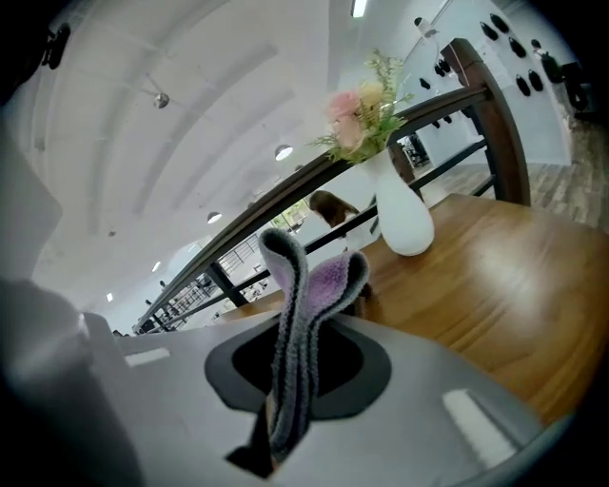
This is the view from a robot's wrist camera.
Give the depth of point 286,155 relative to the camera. Approximately 383.7 cm.
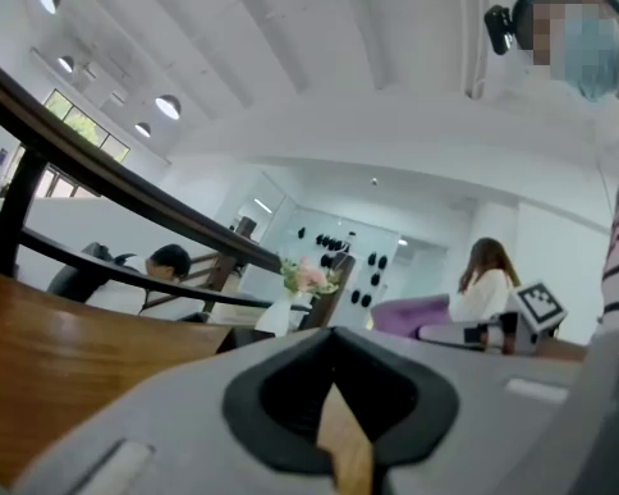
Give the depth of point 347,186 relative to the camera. Approximately 428.3 cm.
